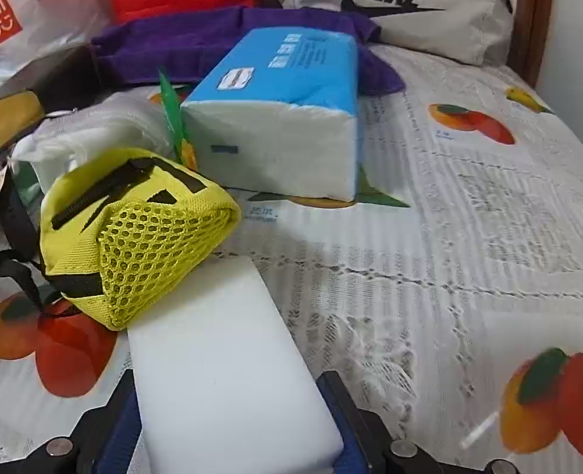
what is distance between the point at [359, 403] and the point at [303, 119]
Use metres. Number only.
0.125
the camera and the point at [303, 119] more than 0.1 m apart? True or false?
True.
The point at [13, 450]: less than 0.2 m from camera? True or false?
True.
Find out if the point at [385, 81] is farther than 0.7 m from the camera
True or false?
False.
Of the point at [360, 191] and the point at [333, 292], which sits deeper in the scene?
point at [360, 191]
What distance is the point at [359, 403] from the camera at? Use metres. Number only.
0.118
